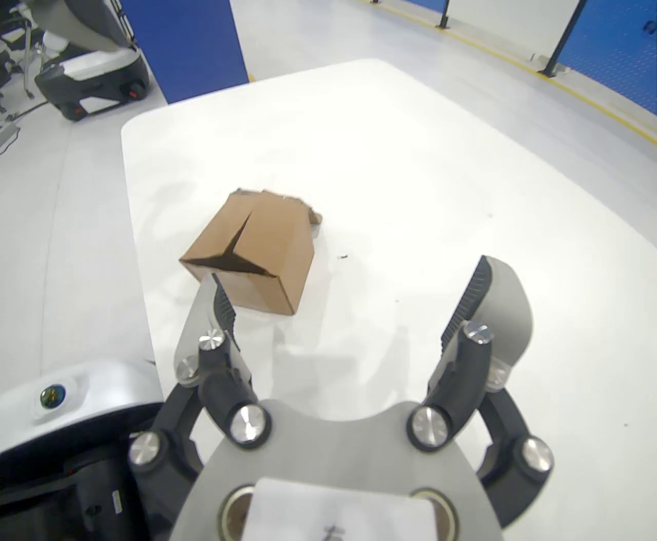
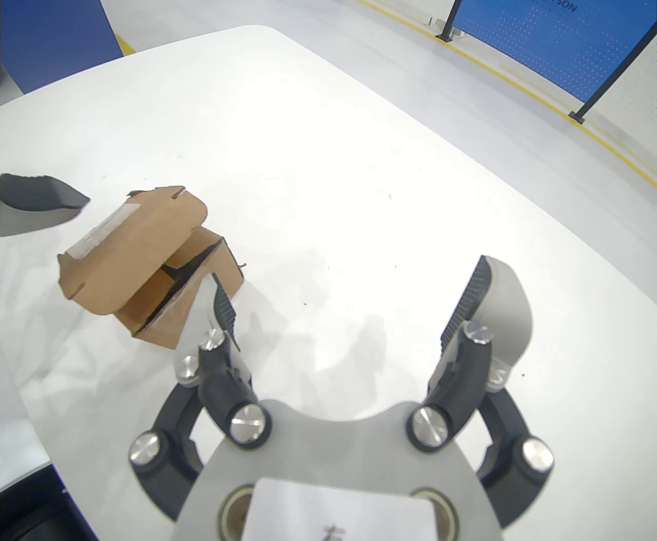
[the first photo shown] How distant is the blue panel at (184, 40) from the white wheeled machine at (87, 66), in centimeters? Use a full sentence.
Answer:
The vector from the white wheeled machine at (87, 66) to the blue panel at (184, 40) has a length of 87.5 centimeters.
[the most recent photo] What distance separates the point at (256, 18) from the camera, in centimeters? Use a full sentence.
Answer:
Measured from the camera, the point at (256, 18) is 208.8 centimeters away.
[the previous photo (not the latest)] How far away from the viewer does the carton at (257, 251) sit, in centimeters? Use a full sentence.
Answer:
The camera is separated from the carton at (257, 251) by 18.1 centimeters.
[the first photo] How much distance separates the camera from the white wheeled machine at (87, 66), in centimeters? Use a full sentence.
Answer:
From the lens, the white wheeled machine at (87, 66) is about 128.1 centimeters away.
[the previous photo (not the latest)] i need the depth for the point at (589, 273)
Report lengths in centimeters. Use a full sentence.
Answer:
The point at (589, 273) is at a depth of 28.5 centimeters.
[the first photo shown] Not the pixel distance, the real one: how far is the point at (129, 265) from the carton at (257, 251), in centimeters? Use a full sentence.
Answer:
The real-world distance between the point at (129, 265) and the carton at (257, 251) is approximately 110.8 centimeters.
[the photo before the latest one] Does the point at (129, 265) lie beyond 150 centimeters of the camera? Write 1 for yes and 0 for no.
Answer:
0
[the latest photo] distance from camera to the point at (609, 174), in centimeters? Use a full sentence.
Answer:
The point at (609, 174) lies at roughly 173.5 centimeters from the camera.
